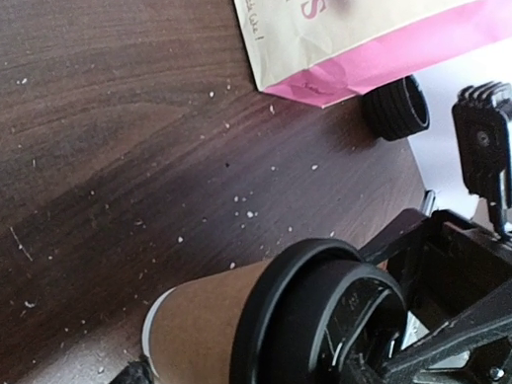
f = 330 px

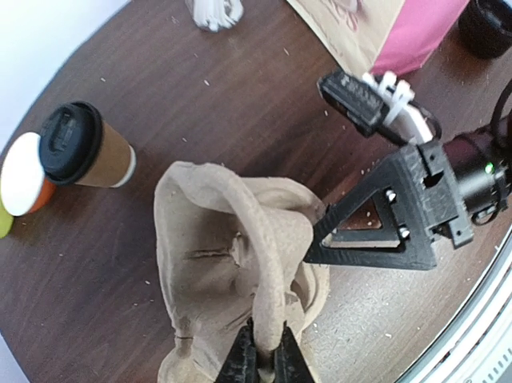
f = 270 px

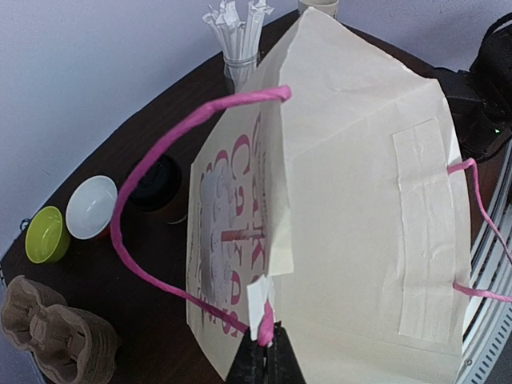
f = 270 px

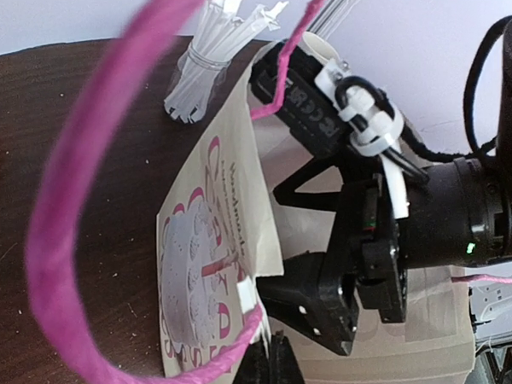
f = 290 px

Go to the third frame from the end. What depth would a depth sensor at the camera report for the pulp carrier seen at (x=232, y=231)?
15.3 cm.
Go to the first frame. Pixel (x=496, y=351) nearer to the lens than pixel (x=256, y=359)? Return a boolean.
False
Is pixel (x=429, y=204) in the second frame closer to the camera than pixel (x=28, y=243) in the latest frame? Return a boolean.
True
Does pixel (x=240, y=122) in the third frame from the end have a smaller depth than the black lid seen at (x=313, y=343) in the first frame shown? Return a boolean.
False
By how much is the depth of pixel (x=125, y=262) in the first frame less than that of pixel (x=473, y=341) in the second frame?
7.0 cm.
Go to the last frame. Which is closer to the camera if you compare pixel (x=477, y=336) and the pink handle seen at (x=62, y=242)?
The pink handle seen at (x=62, y=242).
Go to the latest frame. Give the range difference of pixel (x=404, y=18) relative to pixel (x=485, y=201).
43.8 cm.
